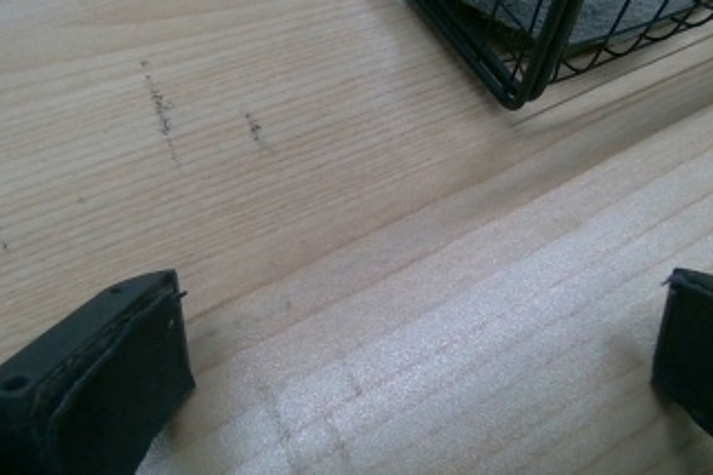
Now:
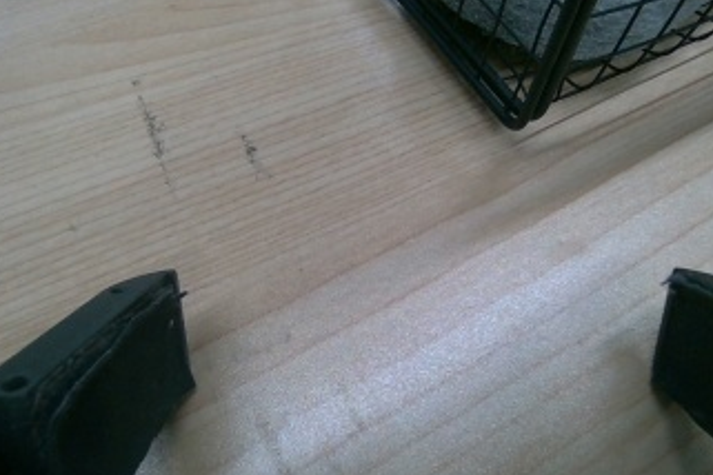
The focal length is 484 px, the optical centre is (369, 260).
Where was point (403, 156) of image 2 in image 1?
[403, 135]
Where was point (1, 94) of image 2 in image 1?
[13, 72]
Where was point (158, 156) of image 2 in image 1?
[165, 133]
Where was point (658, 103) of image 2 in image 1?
[655, 87]
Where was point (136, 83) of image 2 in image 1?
[145, 63]
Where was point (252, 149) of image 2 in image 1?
[256, 127]
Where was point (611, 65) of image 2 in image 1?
[609, 49]
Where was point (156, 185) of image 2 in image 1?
[163, 160]
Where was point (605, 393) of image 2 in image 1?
[596, 363]
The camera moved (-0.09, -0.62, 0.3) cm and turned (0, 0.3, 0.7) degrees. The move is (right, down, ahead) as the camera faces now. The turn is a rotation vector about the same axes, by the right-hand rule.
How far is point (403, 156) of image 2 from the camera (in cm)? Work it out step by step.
Same point in image 1: (403, 135)
Lens distortion: small
Corrected for the turn = (403, 135) rotated by (0, -0.3, -0.7) degrees = (399, 135)
Shift in y = 135 - 156 = -21 px
Pixels from centre = 135 - 260 = -125 px
Depth = (focal length × move down - pixels from centre × move ahead) / shift = (484 × (-0.62) - (-125) × 0.3) / (-21) = (-300.08 - (-37.5)) / (-21) = -262.58 / (-21) = 12.5 cm
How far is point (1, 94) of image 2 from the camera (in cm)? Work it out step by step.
Same point in image 1: (13, 72)
Lens distortion: small
Corrected for the turn = (13, 72) rotated by (0, -0.3, -0.7) degrees = (7, 76)
Shift in y = 76 - 94 = -18 px
Pixels from centre = 76 - 260 = -184 px
Depth = (focal length × move down - pixels from centre × move ahead) / shift = (484 × (-0.62) - (-184) × 0.3) / (-18) = (-300.08 - (-55.2)) / (-18) = -244.88 / (-18) = 13.6 cm
